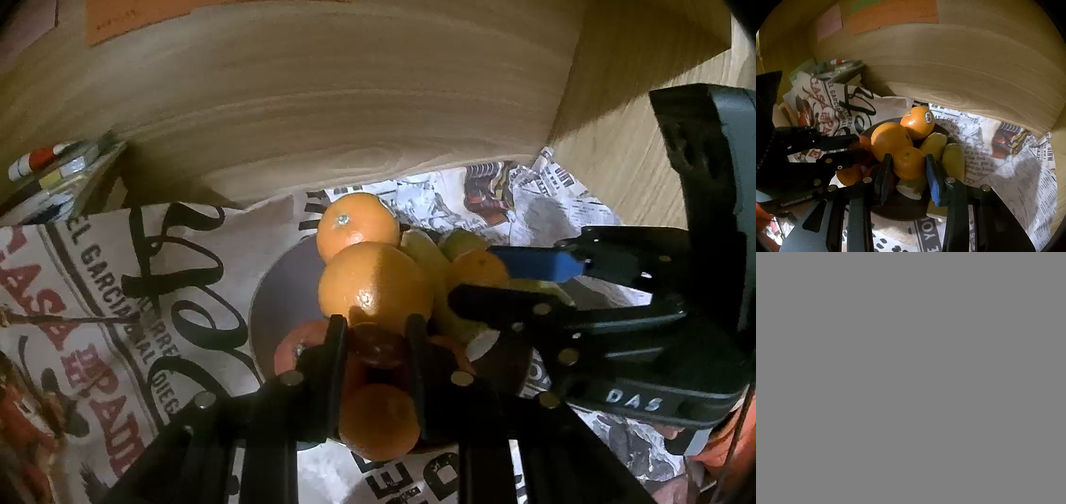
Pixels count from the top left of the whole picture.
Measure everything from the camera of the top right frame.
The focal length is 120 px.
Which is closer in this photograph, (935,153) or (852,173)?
(852,173)

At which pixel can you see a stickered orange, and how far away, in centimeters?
(918, 122), 18.6 centimeters

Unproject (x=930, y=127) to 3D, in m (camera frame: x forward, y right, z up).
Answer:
(0.189, 0.035, 0.002)

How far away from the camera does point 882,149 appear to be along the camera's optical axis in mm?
145

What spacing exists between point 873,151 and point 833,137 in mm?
56

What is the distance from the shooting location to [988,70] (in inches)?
6.15

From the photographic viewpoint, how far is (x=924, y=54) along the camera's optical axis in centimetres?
19.1

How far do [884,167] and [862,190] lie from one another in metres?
0.031

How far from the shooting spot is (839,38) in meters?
0.217

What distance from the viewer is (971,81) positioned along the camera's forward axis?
0.187m

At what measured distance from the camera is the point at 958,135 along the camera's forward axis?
23.2cm

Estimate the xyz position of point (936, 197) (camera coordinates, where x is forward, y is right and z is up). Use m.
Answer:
(0.067, 0.019, -0.045)

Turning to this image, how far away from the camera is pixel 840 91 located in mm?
206

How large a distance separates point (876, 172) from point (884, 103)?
0.180m

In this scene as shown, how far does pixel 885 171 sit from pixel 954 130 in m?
0.194

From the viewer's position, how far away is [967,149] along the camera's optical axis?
20.7 centimetres

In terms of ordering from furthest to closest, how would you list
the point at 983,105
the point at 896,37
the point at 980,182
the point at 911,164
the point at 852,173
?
1. the point at 983,105
2. the point at 896,37
3. the point at 980,182
4. the point at 852,173
5. the point at 911,164

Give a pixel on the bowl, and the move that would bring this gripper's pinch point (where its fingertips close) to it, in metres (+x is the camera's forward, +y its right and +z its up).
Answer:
(903, 211), offset (-0.004, -0.007, -0.069)

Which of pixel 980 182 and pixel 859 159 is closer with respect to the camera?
pixel 859 159
